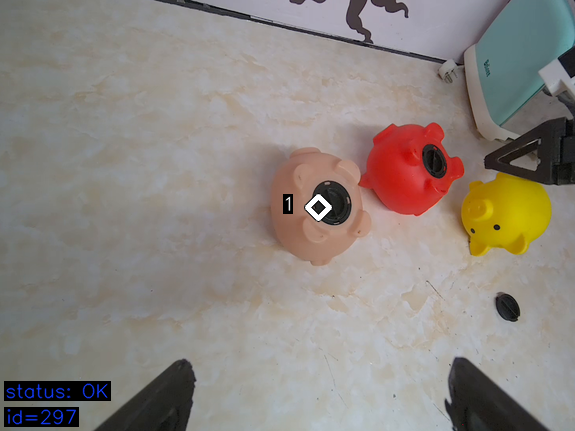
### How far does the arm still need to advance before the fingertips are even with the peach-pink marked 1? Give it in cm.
18.0cm

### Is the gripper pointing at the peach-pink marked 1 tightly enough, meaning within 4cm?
yes

